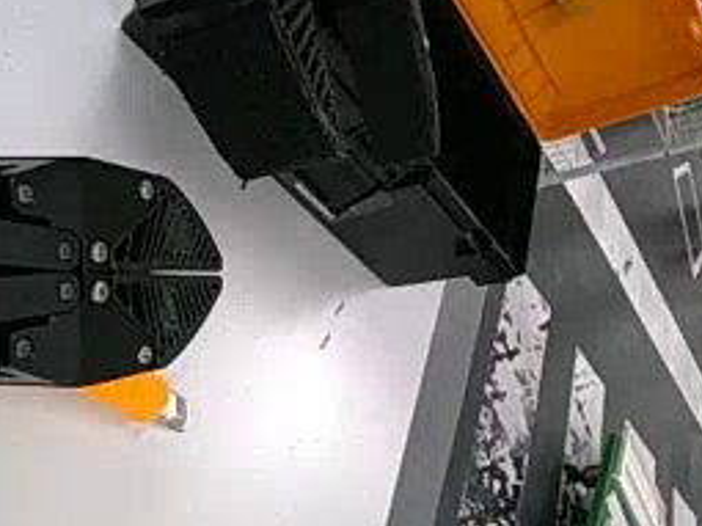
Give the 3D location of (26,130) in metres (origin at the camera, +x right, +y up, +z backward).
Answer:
(-0.193, 0.079, -0.375)

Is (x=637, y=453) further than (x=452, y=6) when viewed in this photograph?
Yes

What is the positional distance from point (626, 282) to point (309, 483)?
3.75 meters

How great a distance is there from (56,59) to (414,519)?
66.19 inches

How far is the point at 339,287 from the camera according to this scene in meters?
0.56

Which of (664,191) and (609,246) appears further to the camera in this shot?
(664,191)

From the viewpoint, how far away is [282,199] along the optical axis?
52.1 centimetres

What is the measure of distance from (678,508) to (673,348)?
1.21 metres

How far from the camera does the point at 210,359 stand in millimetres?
440

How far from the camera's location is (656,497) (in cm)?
285.0

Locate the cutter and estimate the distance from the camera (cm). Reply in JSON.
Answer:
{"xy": [130, 395], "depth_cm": 37.7}

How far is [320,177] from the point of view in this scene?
1.525ft

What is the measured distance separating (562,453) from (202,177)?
254.2 cm

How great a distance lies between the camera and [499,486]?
2.12 m

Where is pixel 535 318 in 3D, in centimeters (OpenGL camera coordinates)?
(82.5, -24.7, -260.8)

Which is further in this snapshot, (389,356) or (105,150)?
(389,356)

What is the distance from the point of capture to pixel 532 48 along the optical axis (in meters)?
0.58

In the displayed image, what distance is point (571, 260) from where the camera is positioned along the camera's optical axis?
3.08 m
